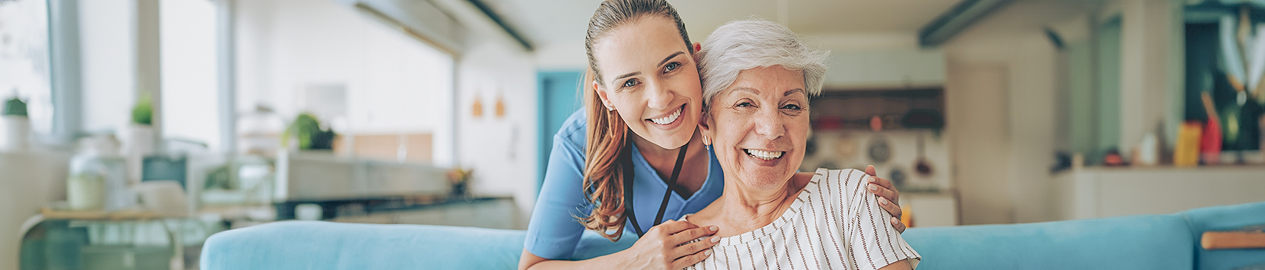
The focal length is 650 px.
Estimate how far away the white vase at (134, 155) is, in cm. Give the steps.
Opposite edges: (137, 124), (131, 184)
Actual size ≈ 29.1 cm
Size in pixels = √((137 - 131)² + (184 - 124)²) = 60 px
Distance from the camera = focal length · actual size / size in pixels = 650 · 29.1 / 60 = 315.2 cm
